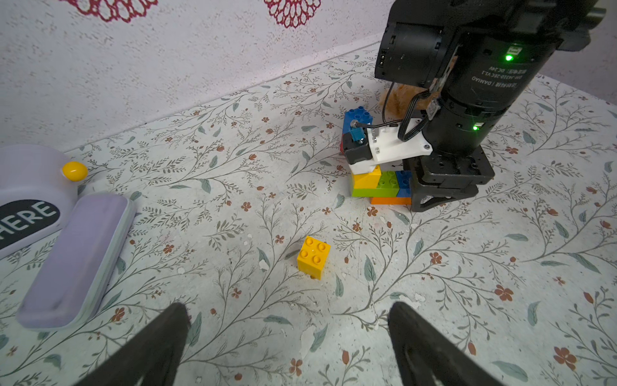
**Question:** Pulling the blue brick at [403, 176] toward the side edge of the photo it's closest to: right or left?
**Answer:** right

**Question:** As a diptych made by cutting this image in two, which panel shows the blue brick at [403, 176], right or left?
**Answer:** right

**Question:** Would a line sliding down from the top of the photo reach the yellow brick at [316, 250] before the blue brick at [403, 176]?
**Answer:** no

